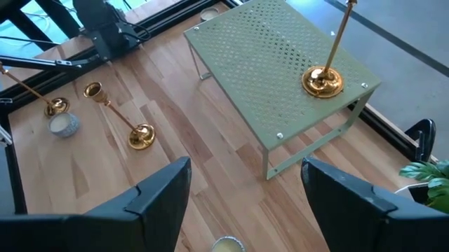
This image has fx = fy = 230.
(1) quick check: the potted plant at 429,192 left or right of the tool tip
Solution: right
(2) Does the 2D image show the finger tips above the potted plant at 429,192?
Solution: yes
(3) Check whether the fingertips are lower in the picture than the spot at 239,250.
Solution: no
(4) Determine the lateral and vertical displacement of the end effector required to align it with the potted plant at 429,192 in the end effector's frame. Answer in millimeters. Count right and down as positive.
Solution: (273, 145)
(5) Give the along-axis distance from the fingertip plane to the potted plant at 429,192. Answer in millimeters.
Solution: 170
